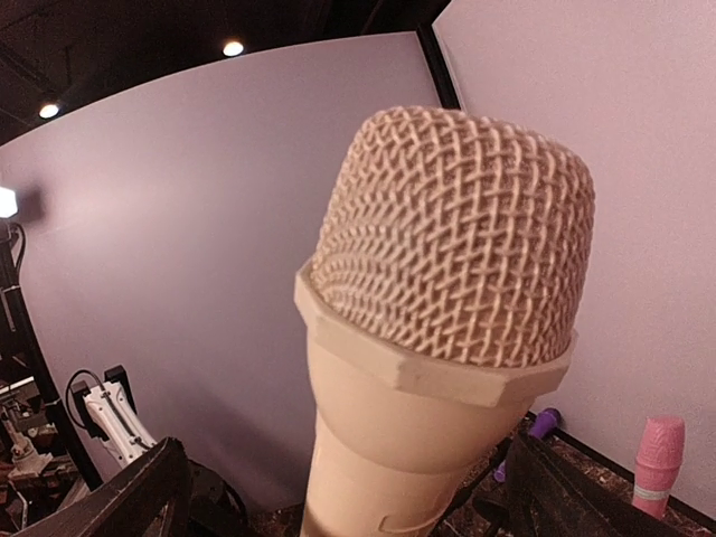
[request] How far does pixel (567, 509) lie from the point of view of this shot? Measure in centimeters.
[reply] About 6.3 cm from the camera.
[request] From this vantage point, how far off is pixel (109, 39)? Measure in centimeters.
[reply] Its depth is about 220.7 cm.
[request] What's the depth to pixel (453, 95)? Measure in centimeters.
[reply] 75.8 cm, roughly.
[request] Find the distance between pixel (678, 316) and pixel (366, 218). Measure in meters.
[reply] approx 0.566 m
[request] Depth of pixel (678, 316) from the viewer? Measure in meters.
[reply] That's 0.388 m.
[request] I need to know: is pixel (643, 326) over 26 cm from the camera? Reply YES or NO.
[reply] YES
